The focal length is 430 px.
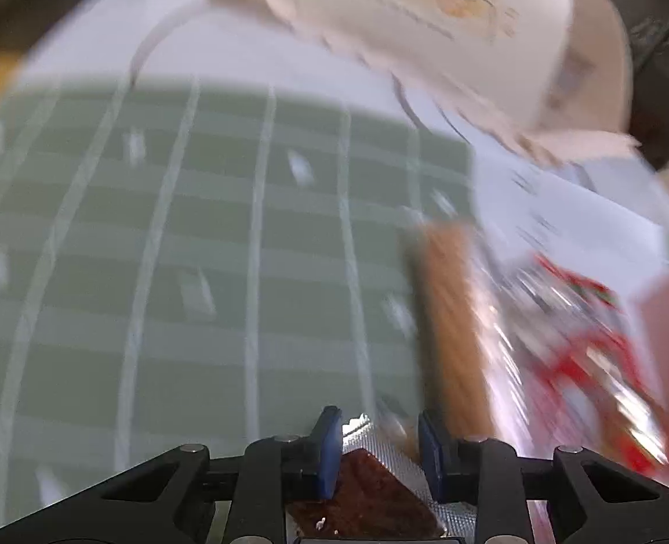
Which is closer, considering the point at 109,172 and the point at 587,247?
the point at 109,172

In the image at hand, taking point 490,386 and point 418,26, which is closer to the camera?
point 490,386

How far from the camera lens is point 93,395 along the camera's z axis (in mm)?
141

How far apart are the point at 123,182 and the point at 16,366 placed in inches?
4.33

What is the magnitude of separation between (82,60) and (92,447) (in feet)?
0.963

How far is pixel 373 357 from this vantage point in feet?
0.632

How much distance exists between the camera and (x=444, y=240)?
0.217 m

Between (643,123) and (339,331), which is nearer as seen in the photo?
(339,331)

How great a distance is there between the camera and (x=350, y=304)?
0.207m

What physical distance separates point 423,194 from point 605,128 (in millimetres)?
540

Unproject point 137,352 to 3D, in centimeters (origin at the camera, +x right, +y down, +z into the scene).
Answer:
(-7.9, 3.0, 15.8)

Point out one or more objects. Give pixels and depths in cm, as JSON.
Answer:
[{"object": "foil wrapper", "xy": [370, 490], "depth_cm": 11.8}]

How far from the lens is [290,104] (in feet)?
0.900

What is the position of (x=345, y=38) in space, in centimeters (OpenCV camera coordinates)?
(0.6, -24.4, 40.6)

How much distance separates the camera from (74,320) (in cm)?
15.6

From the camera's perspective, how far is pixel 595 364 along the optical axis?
0.662ft

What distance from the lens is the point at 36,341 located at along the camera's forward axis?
0.144m

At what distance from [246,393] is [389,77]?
1.130ft
